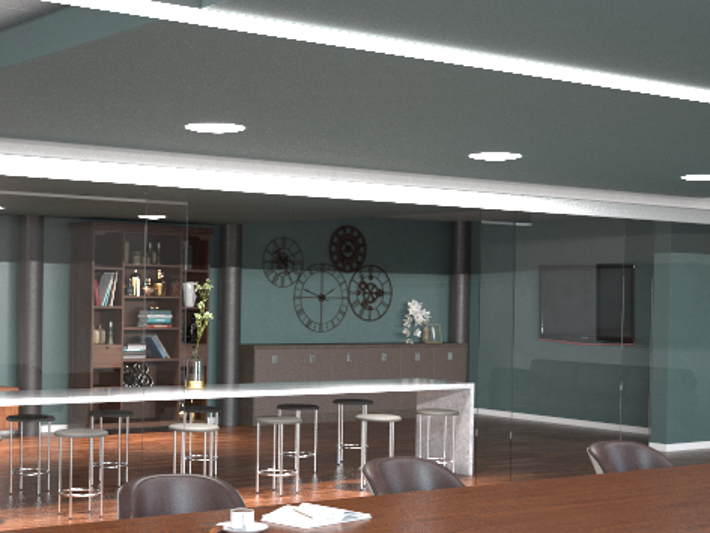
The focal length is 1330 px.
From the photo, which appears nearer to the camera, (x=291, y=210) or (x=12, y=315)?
(x=12, y=315)

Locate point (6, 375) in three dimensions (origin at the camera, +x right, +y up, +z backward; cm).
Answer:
(-160, -50, -602)

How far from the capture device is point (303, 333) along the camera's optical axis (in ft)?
47.1

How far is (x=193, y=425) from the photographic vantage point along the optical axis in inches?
330

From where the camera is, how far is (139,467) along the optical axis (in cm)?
645

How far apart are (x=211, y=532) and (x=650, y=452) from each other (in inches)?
105

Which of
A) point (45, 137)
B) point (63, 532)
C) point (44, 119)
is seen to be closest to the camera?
point (63, 532)

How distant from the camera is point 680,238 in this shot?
9.06 m

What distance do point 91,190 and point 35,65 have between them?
2352mm

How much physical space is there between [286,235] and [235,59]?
34.1 feet

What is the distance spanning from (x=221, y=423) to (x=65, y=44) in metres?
10.0

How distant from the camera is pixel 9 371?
603 cm

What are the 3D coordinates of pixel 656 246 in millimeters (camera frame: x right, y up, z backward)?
(1968, 129, -8901)

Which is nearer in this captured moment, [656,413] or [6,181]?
[6,181]

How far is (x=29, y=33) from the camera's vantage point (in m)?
3.90

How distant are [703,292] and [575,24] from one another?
6191 millimetres

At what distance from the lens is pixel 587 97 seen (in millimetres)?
4526

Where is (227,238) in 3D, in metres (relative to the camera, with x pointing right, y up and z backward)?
(-1.29, 0.28, -13.52)

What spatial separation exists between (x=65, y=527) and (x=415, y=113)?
2.13 m

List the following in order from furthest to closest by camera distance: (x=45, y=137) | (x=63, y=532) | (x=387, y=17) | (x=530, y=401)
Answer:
(x=530, y=401) > (x=45, y=137) > (x=63, y=532) > (x=387, y=17)

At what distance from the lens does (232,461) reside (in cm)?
1063

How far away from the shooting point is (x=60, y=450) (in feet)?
20.3

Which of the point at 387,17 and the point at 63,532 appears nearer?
the point at 387,17
